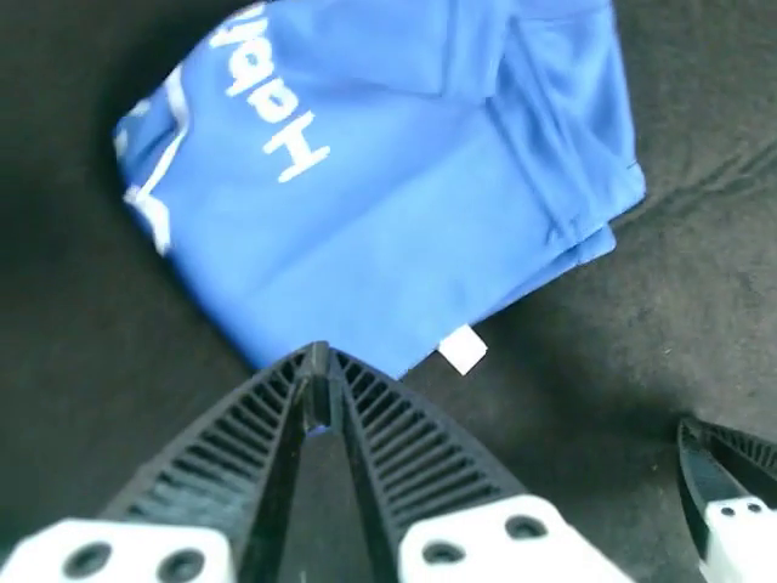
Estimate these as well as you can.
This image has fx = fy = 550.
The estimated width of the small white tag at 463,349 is 0.015 meters.
